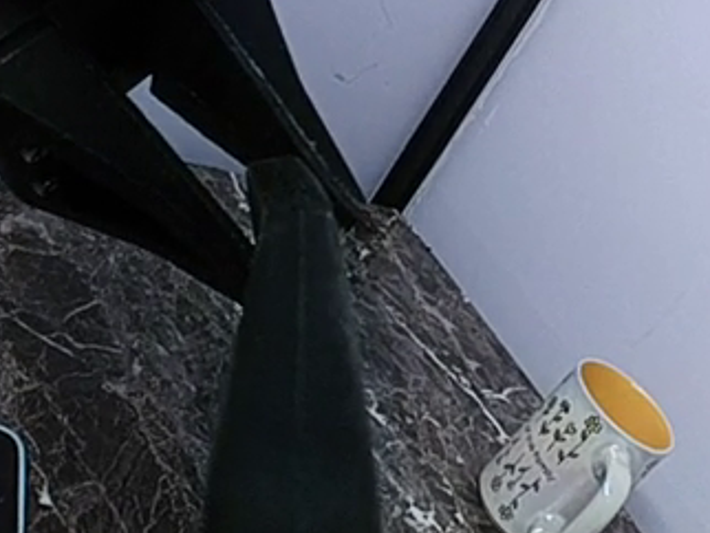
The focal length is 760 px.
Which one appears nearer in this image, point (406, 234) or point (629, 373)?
point (629, 373)

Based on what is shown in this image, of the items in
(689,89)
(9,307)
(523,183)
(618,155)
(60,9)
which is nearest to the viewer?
(60,9)

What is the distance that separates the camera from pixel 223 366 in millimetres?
485

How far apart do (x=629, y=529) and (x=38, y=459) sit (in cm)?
47.7

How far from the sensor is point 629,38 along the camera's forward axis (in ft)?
2.318

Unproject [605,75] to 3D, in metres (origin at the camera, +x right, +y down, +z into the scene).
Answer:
(0.256, -0.192, 0.724)

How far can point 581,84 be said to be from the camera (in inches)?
29.43

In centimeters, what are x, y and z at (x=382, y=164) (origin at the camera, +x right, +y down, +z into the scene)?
(3.3, -12.1, 88.6)

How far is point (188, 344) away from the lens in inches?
19.01

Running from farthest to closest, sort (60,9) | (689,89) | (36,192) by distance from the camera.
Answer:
(689,89) → (36,192) → (60,9)

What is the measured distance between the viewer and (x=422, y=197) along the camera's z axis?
89.6 cm

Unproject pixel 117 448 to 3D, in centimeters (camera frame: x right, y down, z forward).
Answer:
(-12.6, 9.8, 38.2)

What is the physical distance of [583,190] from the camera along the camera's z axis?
0.731m

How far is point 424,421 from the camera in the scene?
559 mm

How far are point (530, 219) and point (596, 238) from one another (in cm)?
8.5

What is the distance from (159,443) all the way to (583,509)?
26.8cm

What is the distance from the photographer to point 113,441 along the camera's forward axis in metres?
0.384

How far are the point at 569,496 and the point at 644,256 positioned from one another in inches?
11.58

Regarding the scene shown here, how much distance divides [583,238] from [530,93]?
179 mm

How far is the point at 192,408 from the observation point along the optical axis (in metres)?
0.439

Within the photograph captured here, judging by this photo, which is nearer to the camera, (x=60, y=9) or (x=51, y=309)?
(x=60, y=9)

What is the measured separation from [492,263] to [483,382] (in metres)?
0.186

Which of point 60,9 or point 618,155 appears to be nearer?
point 60,9
